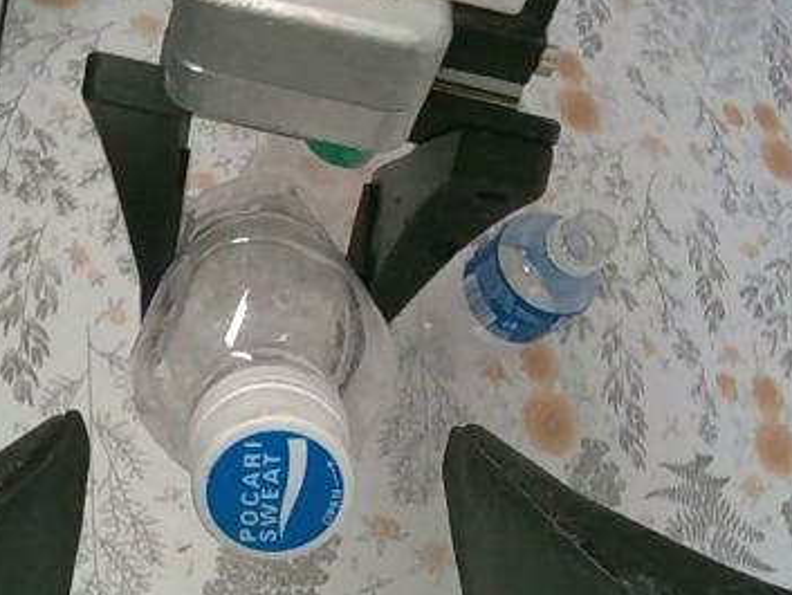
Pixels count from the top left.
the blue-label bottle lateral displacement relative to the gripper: 13.4cm right
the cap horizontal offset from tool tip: 0.1cm right
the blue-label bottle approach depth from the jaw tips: 24.2cm
